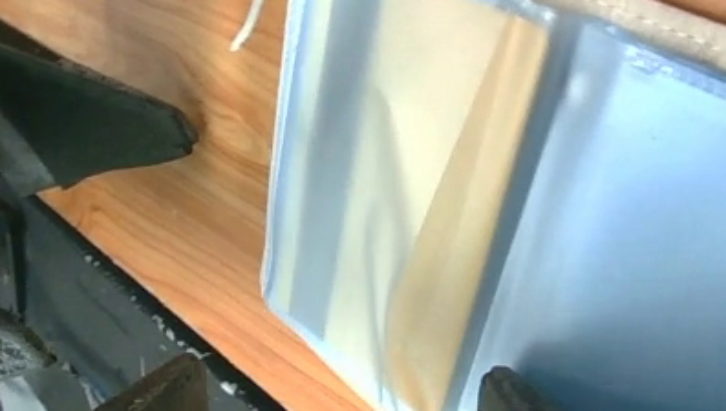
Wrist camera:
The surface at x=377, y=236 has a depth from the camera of 6.6 inches.
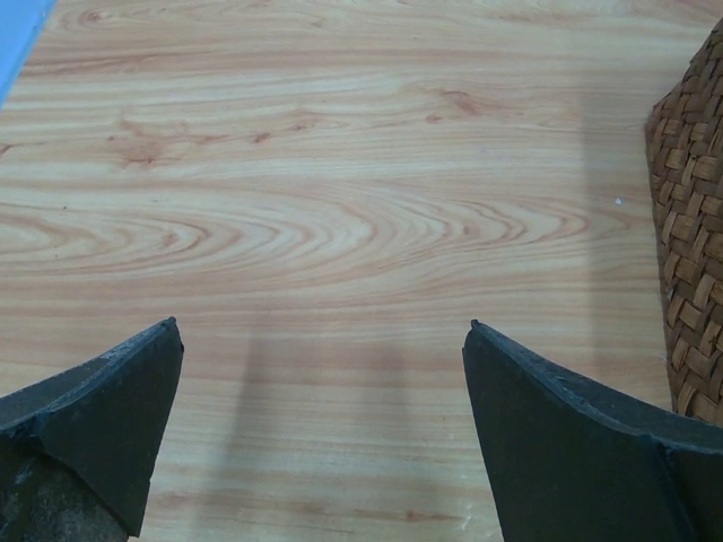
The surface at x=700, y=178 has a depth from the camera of 8.0 inches.
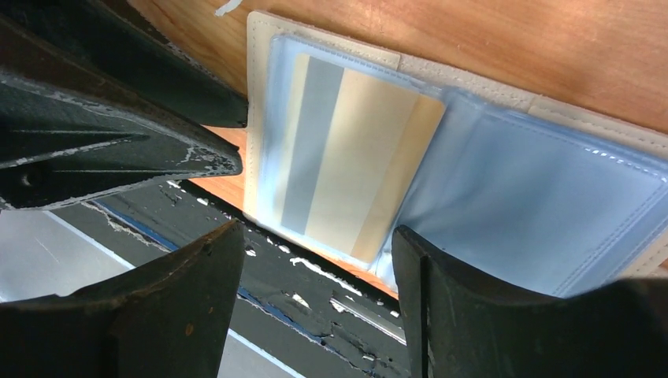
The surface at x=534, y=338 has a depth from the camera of 2.0 inches.
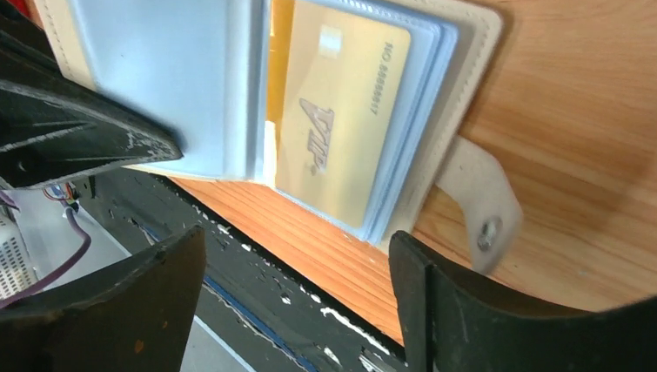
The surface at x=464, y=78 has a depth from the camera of 4.9 inches.
